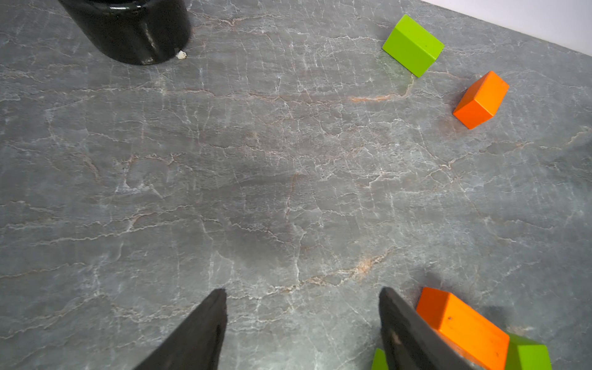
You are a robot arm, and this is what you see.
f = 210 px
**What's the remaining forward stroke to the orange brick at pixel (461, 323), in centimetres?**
Approx. 3.5 centimetres.

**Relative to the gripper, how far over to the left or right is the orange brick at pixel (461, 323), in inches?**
5.0 inches to the right, more or less.

